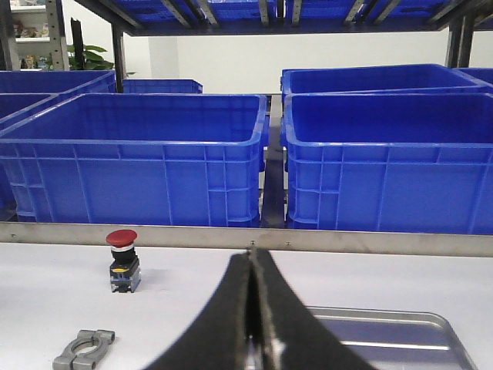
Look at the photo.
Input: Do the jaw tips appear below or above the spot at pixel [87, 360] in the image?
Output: above
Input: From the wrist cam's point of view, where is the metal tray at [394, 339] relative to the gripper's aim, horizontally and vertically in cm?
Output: right: 15.5 centimeters; down: 23.4 centimeters
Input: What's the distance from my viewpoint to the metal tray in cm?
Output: 40.7 centimeters
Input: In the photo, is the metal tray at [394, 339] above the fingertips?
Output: no
